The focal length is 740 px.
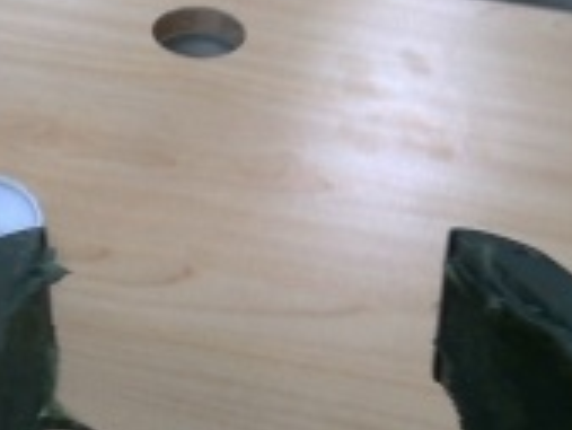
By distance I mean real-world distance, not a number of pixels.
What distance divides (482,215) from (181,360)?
144 mm

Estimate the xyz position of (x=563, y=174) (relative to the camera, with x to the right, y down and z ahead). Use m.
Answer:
(0.120, -0.017, 0.341)

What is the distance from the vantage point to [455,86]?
0.379m

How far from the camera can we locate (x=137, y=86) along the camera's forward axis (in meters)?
0.349

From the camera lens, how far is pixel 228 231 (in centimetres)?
29.0

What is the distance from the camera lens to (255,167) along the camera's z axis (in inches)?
12.55

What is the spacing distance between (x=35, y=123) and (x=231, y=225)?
0.105 metres

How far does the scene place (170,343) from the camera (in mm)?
249

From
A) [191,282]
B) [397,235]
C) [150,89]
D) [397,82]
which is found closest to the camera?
[191,282]

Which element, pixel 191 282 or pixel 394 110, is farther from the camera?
pixel 394 110

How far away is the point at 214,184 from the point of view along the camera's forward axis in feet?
1.009

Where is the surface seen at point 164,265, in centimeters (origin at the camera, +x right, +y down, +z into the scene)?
(-4.6, 1.9, 27.3)

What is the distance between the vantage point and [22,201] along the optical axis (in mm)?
266

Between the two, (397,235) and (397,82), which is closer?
(397,235)

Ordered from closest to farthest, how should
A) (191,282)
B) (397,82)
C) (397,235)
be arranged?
(191,282) → (397,235) → (397,82)

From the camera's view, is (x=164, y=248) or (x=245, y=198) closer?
(x=164, y=248)

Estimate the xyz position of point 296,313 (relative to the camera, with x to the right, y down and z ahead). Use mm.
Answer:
(3, 35, 266)

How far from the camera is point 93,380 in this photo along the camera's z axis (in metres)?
0.234

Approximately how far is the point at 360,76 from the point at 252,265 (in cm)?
14.0

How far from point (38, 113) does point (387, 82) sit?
0.170 metres

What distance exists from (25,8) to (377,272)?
0.242 m

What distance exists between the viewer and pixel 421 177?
1.075 ft

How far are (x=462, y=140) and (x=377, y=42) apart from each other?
82 mm
